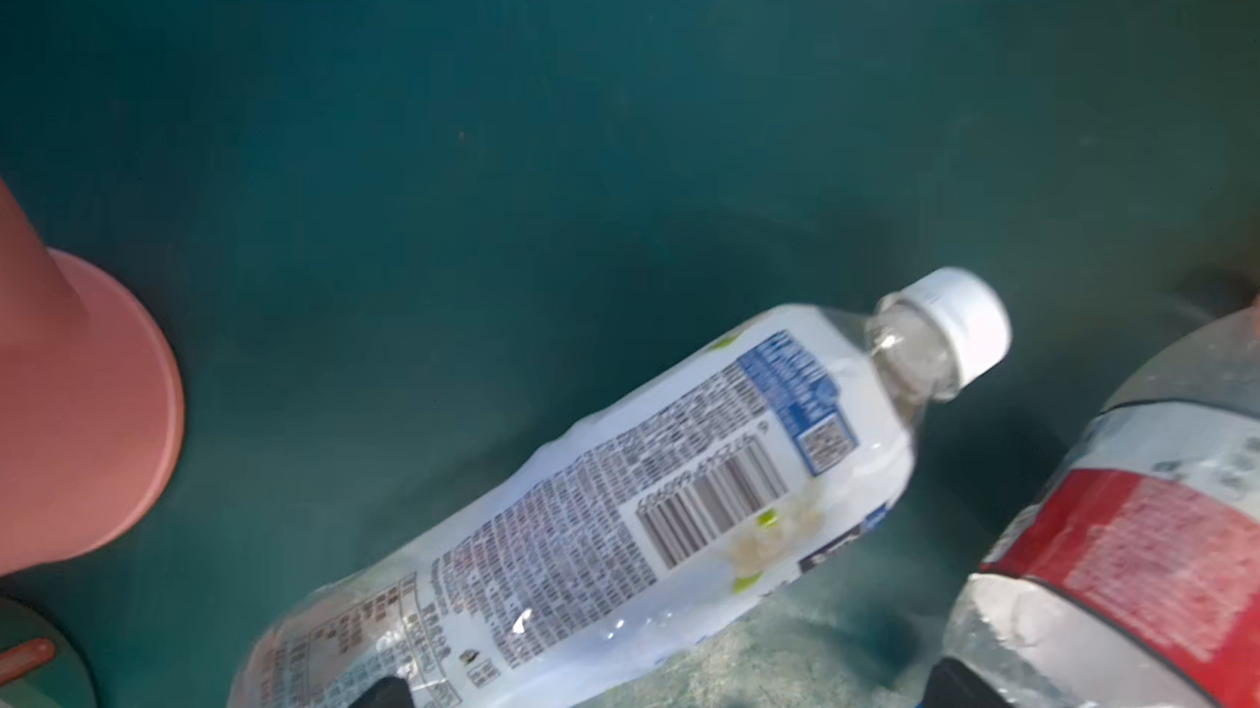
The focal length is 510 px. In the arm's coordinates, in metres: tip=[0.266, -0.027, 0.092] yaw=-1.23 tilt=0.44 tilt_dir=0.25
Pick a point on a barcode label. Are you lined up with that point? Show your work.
Barcode label: at (682, 521)
Where the gripper would land: (651, 638)
Offset right in the image ≈ 0.007 m
Offset up in the image ≈ 0.024 m
Image right, in the arm's axes = (cos(yaw), sin(yaw)) = (cos(-1.23), sin(-1.23)) = (0.334, -0.942)
Image up, in the arm's axes = (-sin(yaw), cos(yaw)) = (0.942, 0.334)
Move = offset right × image right + offset up × image up = 0.007 × (0.334, -0.942) + 0.024 × (0.942, 0.334) = (0.025, 0.001) m
New position = tip + move = (0.266, -0.027) + (0.025, 0.001) = (0.291, -0.026) m
Distance to move = √(0.025² + 0.001²) = 0.025 m
Lined up (within 0.02 m)? 0.025 ≥ 0.02, so no
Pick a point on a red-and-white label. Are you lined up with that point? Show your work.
Red-and-white label: at (1204, 528)
Where the gripper would land: (651, 638)
Offset right in the image ≈ 0.133 m
Offset up in the image ≈ 0.022 m
Image right, in the arm's axes = (cos(yaw), sin(yaw)) = (cos(-1.23), sin(-1.23)) = (0.334, -0.942)
Image up, in the arm's axes = (-sin(yaw), cos(yaw)) = (0.942, 0.334)
Move = offset right × image right + offset up × image up = 0.133 × (0.334, -0.942) + 0.022 × (0.942, 0.334) = (0.065, -0.118) m
New position = tip + move = (0.266, -0.027) + (0.065, -0.118) = (0.331, -0.145) m
Distance to move = √(0.065² + (-0.118)²) = 0.135 m
Lined up (within 0.02 m)? 0.135 ≥ 0.02, so no
